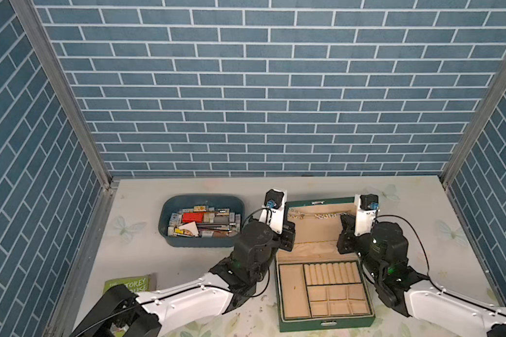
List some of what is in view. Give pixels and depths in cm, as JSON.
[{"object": "red box in tray", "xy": [187, 217], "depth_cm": 111.0}, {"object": "blue plastic tray", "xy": [198, 220], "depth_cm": 109.2}]
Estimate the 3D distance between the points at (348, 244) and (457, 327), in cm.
29.4
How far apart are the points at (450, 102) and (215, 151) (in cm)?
72.9
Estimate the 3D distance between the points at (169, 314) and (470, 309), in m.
0.442
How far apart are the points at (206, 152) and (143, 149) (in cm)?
20.5
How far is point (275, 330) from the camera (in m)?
0.904
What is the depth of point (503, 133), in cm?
99.3
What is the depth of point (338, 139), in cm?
113.5
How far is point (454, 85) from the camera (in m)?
1.008
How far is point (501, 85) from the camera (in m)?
0.974
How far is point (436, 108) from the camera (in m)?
1.062
